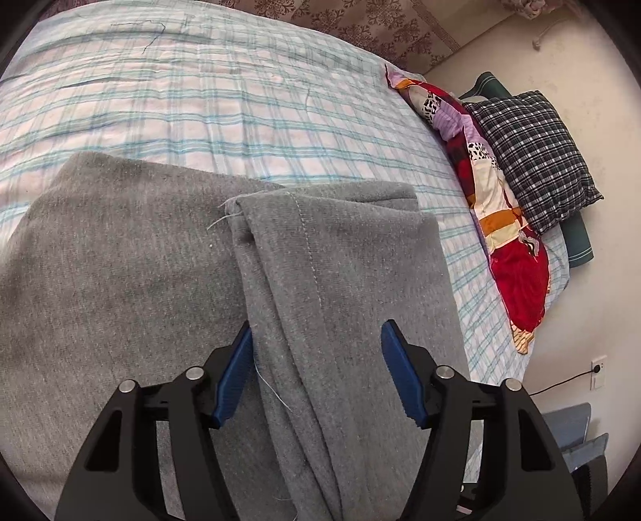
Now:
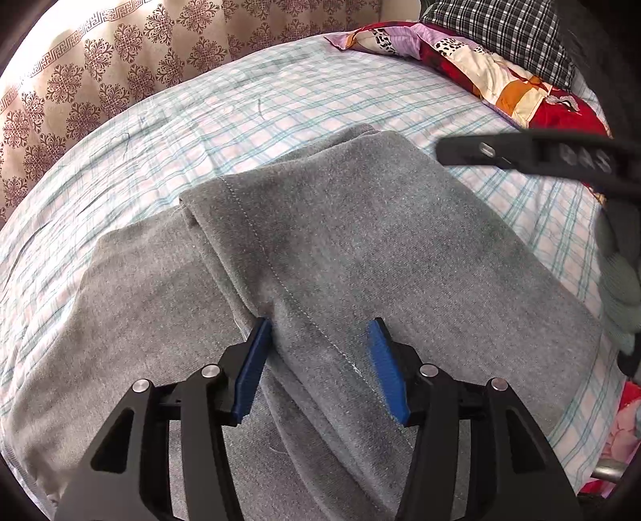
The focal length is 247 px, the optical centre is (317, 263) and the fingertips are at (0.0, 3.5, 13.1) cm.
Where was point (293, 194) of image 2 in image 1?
[356, 249]
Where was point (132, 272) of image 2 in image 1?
[117, 240]
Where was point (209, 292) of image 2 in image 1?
[216, 312]
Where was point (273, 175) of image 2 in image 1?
[344, 218]
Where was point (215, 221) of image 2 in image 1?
[281, 253]
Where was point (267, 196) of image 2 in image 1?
[332, 242]
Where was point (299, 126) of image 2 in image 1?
[337, 153]
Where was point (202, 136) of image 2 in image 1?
[243, 92]
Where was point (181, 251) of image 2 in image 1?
[193, 245]
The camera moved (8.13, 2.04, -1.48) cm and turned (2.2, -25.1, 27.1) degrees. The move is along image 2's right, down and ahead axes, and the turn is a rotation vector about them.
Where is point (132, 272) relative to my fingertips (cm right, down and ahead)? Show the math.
In image 1: (117, 240)
Lens distortion: too large to triangulate
Estimated depth ≈ 13.3 cm
Right of the camera ≈ -12.6 cm
Down from the camera ≈ 0.6 cm
Offset = (right, down, depth) - fingertips = (-12.6, 0.6, 13.3) - (0.0, 3.5, 13.1) = (-12.6, -2.9, 0.2) cm
Between the fingers? no
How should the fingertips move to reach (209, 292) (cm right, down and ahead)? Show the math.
In image 1: (216, 312)
Lens distortion: small
Corrected for the turn = (216, 312) rotated by (-2.2, 25.1, -27.1) degrees = (359, 333)
Disparity in x = 359 - 209 = 150 px
Pixels from centre = 359 - 317 = 42 px
Depth = (focal length × move right - pixels from centre × move ahead) / disparity = (247 × 8.13 - 42 × (-1.48)) / 150 = (2008.11 - (-62.16)) / 150 = 2070.27 / 150 = 13.8 cm
Right of the camera ≈ -6.5 cm
Down from the camera ≈ 1.8 cm
Offset = (right, down, depth) - fingertips = (-6.5, 1.8, 13.8) - (0.0, 3.5, 13.1) = (-6.5, -1.7, 0.7) cm
Between the fingers? no
